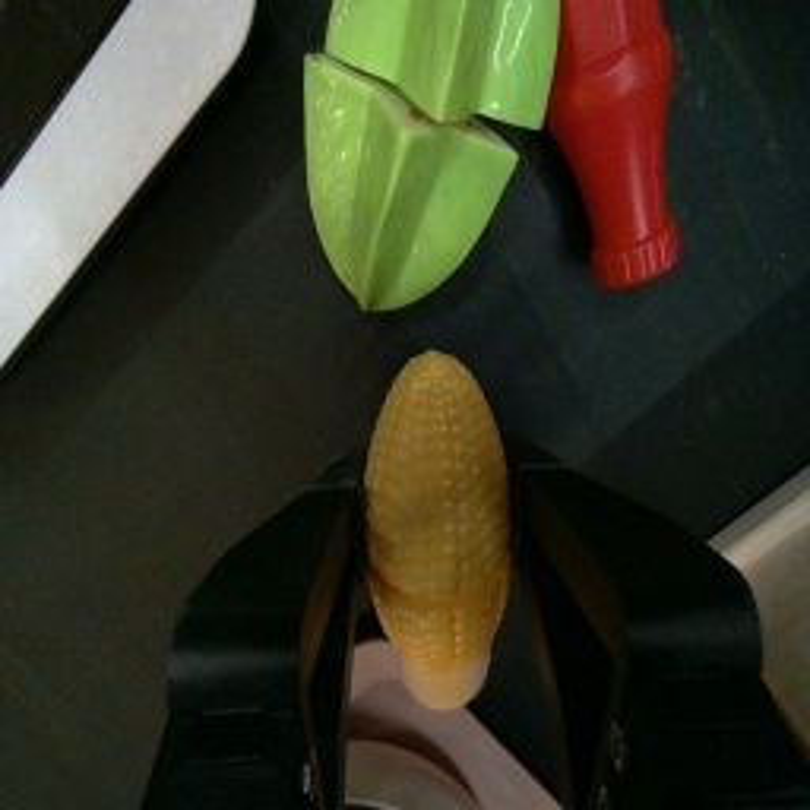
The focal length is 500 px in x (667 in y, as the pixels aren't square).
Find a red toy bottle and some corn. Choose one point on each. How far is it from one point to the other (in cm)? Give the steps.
Red toy bottle: pixel (621, 131), depth ~ 11.7 cm
Corn: pixel (438, 447), depth ~ 11.5 cm
Difference across the image ~ 7.1 cm
Depth difference = 11.7 - 11.5 = 0.2 cm
Distance = sqrt(difference across the image**2 + depth difference**2) = sqrt(7.1**2 + 0.2**2) = 7.1 cm
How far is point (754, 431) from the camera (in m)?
0.16
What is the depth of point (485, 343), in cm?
15.5
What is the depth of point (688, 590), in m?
0.07
